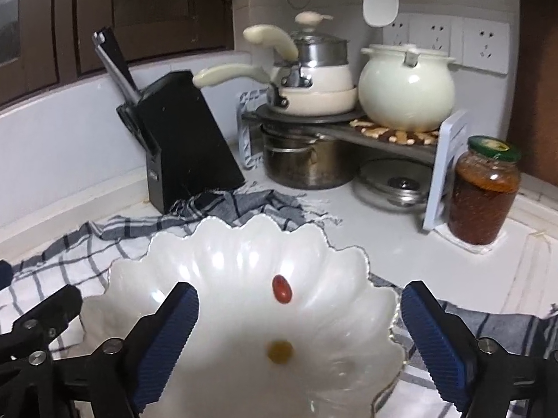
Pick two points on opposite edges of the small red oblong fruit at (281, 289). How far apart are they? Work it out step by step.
Actual size ~ 3.3 cm
Edge pixels: (278, 274), (285, 303)
Size in the image = sqrt((285 - 278)**2 + (303 - 274)**2) = 30 px
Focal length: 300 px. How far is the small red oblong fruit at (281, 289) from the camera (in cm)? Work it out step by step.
Depth = focal length * actual size / size in the image = 300 * 3.3 / 30 = 33.0 cm
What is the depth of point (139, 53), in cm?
48.4
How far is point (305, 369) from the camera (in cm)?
23.6
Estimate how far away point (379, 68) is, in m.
0.399
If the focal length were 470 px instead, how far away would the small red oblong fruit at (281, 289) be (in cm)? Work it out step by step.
Depth = focal length * actual size / size in the image = 470 * 3.3 / 30 = 51.7 cm
